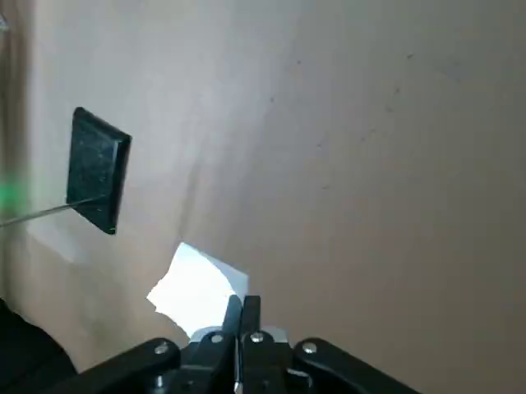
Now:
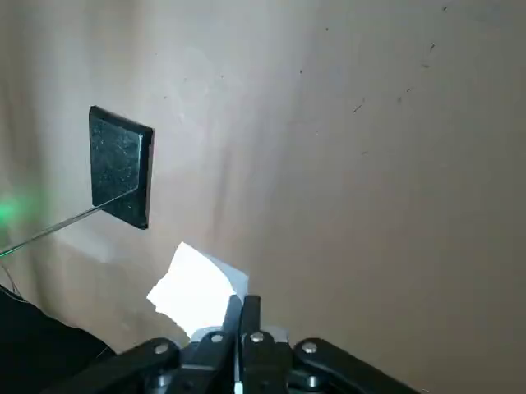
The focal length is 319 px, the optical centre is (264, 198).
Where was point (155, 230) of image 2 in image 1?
[121, 236]
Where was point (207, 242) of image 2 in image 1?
[169, 256]
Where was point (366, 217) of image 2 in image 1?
[323, 251]
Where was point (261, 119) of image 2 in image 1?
[231, 140]
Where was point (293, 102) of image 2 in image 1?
[262, 127]
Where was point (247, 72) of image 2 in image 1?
[222, 93]
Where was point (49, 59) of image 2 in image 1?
[45, 57]
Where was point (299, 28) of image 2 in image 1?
[274, 57]
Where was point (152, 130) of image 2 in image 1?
[130, 137]
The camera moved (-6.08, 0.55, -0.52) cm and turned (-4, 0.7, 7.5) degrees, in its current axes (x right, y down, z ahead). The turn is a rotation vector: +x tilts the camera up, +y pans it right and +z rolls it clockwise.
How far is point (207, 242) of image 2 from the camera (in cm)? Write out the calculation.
Match in image 1: (169, 256)
Lens distortion: small
Corrected for the turn = (169, 256) rotated by (4, -0.7, -7.5) degrees = (173, 245)
Parallax in x = 173 - 207 = -34 px
Pixels from centre = 173 - 264 = -91 px
Depth = (focal length · move right - pixels from centre · move ahead) / parallax = (319 · (-6.08) - (-91) · (-0.52)) / (-34) = (-1939.52 - 47.32) / (-34) = -1986.84 / (-34) = 58.4 cm
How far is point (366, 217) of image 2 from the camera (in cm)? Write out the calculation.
Match in image 1: (323, 251)
Lens distortion: small
Corrected for the turn = (323, 251) rotated by (4, -0.7, -7.5) degrees = (323, 221)
Parallax in x = 323 - 366 = -43 px
Pixels from centre = 323 - 264 = 59 px
Depth = (focal length · move right - pixels from centre · move ahead) / parallax = (319 · (-6.08) - 59 · (-0.52)) / (-43) = (-1939.52 - (-30.68)) / (-43) = -1908.84 / (-43) = 44.4 cm
